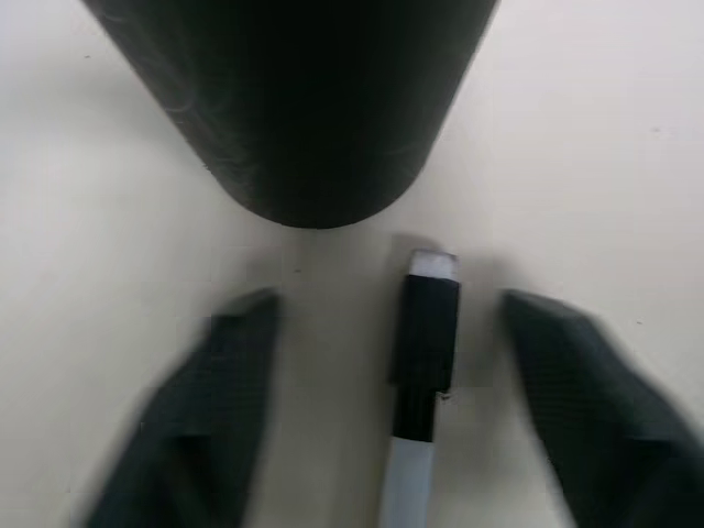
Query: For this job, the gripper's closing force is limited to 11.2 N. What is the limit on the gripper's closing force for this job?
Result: The closing force is limited to 11.2 N.
Query: What is the distance between the camera and the surface at (x=369, y=249)?
Result: Roughly 11.0 centimetres.
Query: What's the depth to the surface at (x=232, y=112)?
Result: Roughly 6.5 centimetres.
Query: Could you estimate how far the surface at (x=347, y=314) is from the camera?
Result: Roughly 10.5 centimetres.
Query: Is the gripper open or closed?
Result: Open
Query: Depth estimate for the black-and-white marker seen at (x=424, y=330), please.
Result: Roughly 9.2 centimetres.
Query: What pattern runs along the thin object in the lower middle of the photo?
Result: Black and white bands
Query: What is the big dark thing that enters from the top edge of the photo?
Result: It is a smooth, dark, cylinder-like object with a rounded end.
